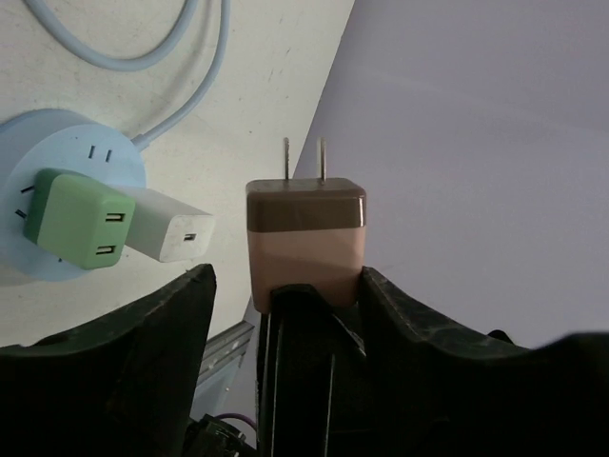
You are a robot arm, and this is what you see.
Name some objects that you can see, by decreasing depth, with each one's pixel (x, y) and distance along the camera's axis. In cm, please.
1. white USB charger: [165, 228]; 21.8 cm
2. light blue power strip: [31, 142]; 18.6 cm
3. green USB charger: [77, 218]; 18.2 cm

